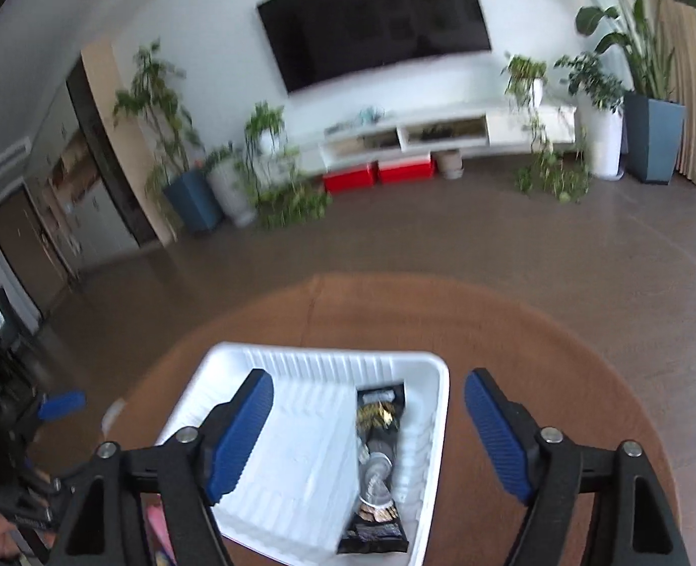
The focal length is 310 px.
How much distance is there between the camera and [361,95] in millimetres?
1814

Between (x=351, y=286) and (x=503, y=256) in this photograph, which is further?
(x=503, y=256)

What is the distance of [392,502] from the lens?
16.8cm

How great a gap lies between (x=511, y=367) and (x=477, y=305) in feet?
0.298

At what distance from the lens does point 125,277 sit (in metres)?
2.504

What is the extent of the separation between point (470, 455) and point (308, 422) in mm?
154

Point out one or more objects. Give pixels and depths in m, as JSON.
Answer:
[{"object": "tray", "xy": [226, 359], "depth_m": 0.344}, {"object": "black snack packet", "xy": [378, 465], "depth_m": 0.185}]

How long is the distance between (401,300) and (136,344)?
181.4cm

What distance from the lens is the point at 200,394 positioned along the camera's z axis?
30.3 cm

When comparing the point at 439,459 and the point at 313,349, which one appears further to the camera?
the point at 313,349

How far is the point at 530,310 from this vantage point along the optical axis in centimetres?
28.7

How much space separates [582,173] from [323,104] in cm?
175.8

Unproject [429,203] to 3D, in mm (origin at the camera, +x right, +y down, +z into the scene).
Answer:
(447, -442, 1627)

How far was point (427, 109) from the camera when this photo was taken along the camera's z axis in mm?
1695

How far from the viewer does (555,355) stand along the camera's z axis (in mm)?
235

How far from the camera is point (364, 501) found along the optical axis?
169 mm

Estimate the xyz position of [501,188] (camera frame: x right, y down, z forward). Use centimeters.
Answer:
(85.7, -54.0, 153.3)

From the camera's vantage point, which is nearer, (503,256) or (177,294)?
(503,256)
